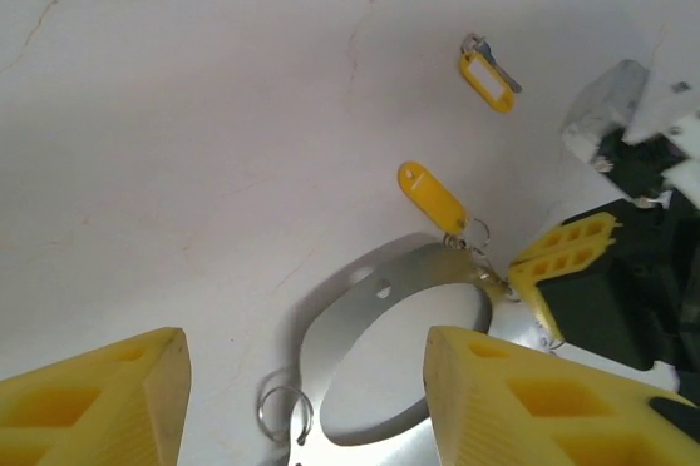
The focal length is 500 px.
<question>How big is the yellow tag at pixel (x=419, y=184) along its longest side?</question>
<answer>about 5.0 cm</answer>
